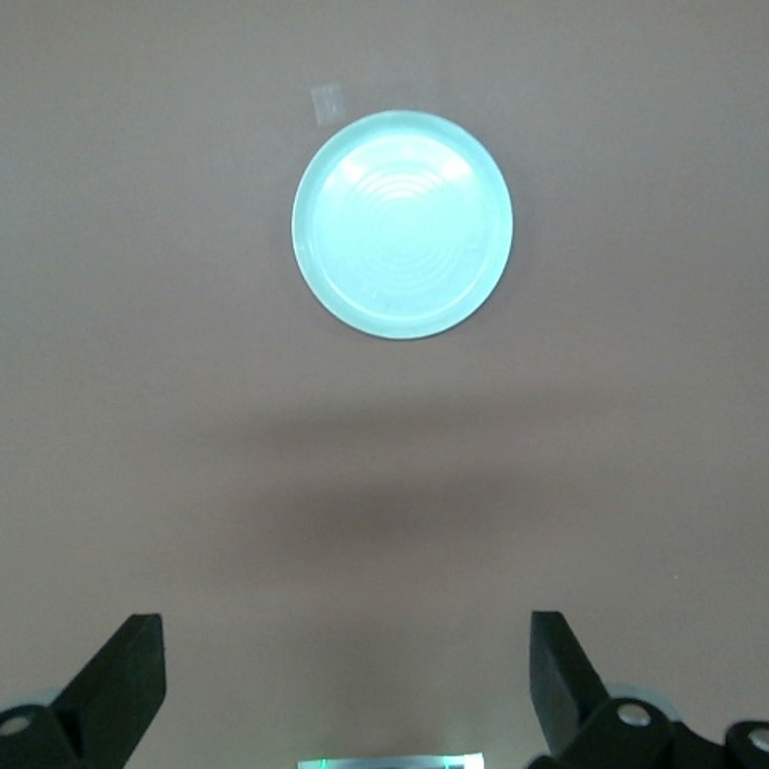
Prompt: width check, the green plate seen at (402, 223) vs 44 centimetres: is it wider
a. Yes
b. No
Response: b

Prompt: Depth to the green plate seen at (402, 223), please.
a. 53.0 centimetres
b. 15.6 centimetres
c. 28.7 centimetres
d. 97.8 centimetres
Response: a

